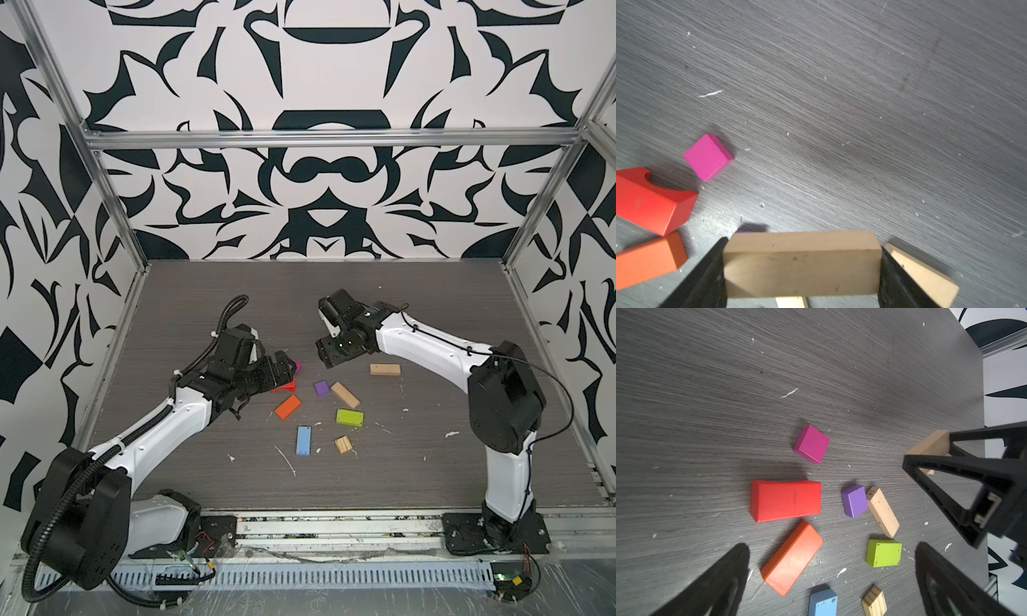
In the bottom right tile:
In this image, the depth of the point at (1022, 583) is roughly 51 centimetres.
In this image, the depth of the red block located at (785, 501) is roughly 16 centimetres.
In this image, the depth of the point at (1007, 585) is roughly 53 centimetres.
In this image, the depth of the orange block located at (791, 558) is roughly 17 centimetres.
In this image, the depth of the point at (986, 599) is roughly 6 centimetres.
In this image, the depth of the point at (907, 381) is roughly 31 centimetres.
